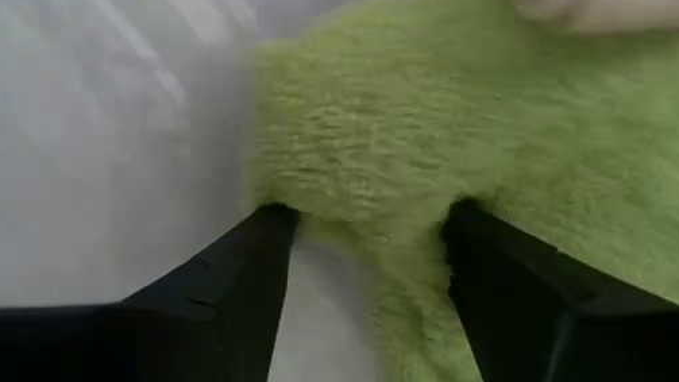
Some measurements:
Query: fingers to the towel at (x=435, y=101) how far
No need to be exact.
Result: about 3 centimetres
